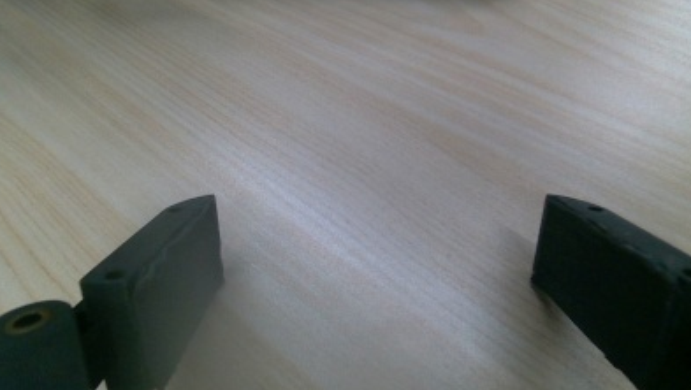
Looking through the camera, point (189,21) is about 0.149 m away.
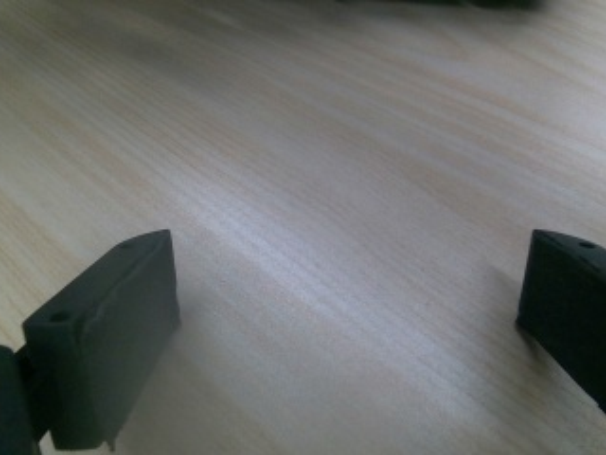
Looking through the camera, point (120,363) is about 0.067 m away.
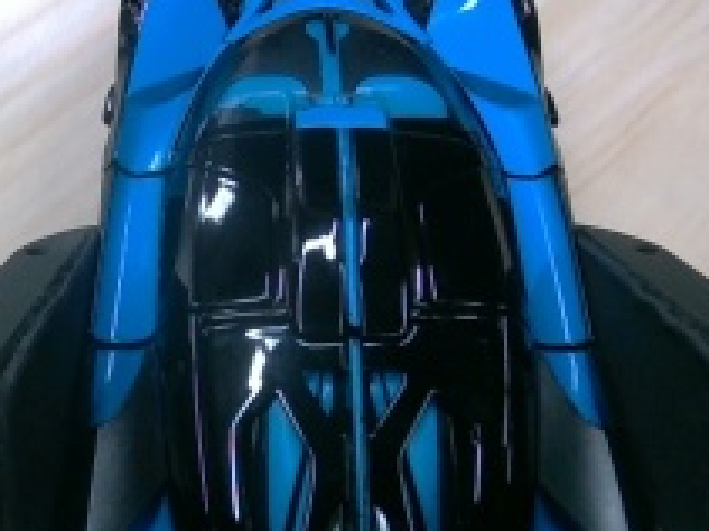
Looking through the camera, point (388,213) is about 0.083 m away.
